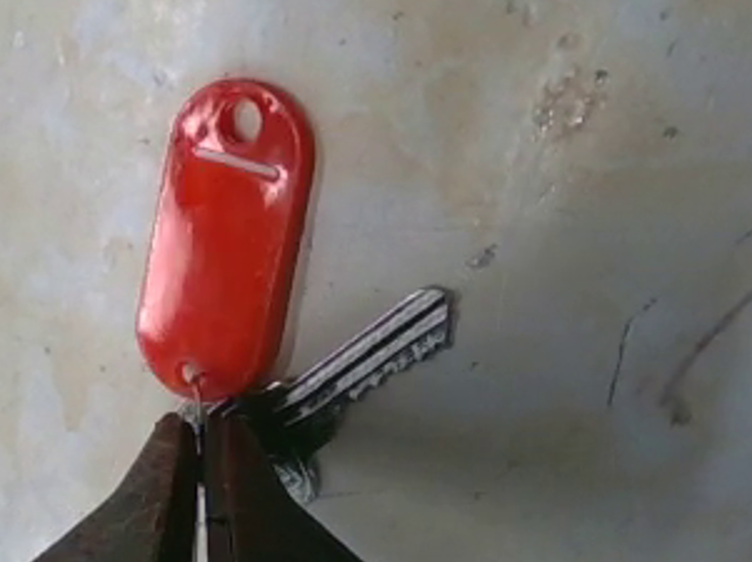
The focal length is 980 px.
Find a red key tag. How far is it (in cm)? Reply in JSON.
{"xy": [238, 178], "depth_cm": 14.1}
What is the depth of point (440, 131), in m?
0.13
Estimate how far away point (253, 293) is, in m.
0.14
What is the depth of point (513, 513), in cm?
13.5
